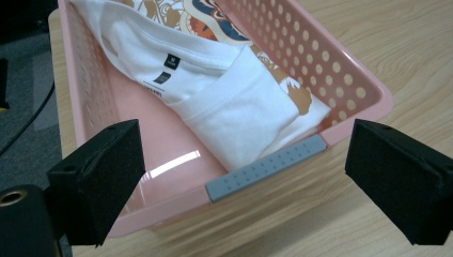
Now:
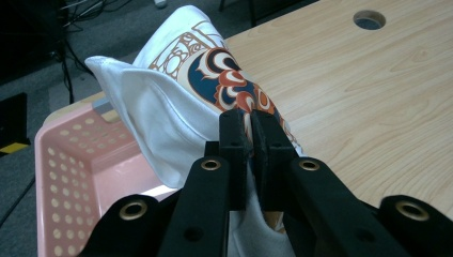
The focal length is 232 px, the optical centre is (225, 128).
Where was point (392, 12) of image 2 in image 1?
out of view
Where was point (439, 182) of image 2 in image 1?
[423, 58]
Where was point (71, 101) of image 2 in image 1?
hidden
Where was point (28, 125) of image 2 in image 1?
[7, 90]
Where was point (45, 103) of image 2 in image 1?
[28, 70]
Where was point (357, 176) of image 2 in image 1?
[354, 53]
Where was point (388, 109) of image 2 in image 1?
[379, 12]
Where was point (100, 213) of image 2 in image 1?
[111, 78]
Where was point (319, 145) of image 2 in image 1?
hidden
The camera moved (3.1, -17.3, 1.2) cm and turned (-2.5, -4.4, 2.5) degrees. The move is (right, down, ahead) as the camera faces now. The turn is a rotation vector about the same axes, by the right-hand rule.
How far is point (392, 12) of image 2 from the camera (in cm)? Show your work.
Same point in image 1: out of view, so can't triangulate
Depth ≈ 38.2 cm
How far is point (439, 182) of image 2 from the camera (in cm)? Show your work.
Same point in image 1: (423, 58)
Lens distortion: small
Corrected for the turn = (423, 58) rotated by (2.5, 4.4, -2.5) degrees = (456, 31)
Shift in y = 31 - 182 = -151 px
Pixels from centre = 31 - 128 = -97 px
Depth = (focal length · move down - pixels from centre · move ahead) / shift = (232 · (-17.3) - (-97) · 1.2) / (-151) = (-4013.6 - (-116.4)) / (-151) = -3897.2 / (-151) = 25.8 cm
